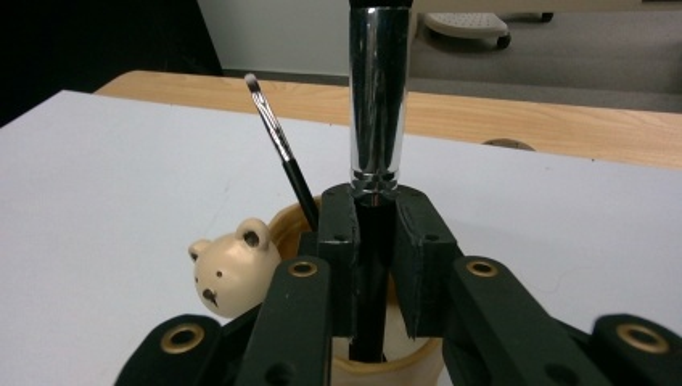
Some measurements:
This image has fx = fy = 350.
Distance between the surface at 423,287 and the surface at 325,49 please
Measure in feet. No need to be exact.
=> 5 feet
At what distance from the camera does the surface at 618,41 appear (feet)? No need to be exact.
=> 5 feet
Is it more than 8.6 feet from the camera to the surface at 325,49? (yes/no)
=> no
